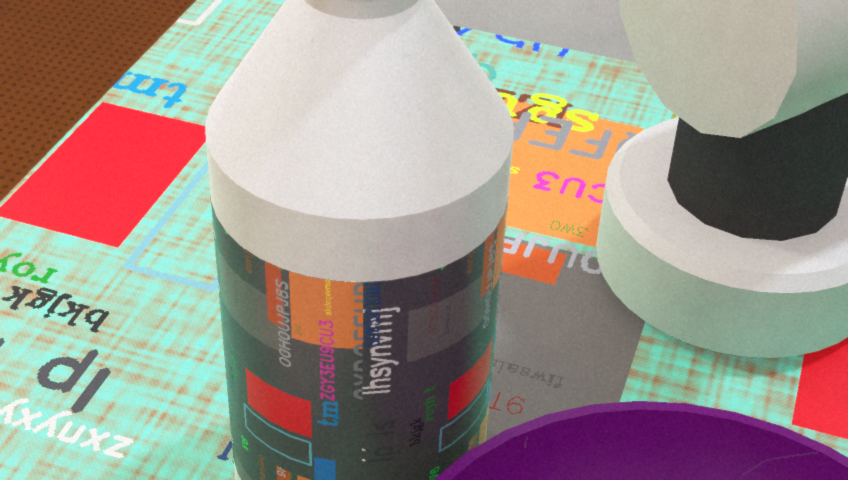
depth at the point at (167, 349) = 41.5cm
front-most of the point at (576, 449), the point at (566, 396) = the point at (576, 449)
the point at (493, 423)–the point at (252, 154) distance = 14.7cm
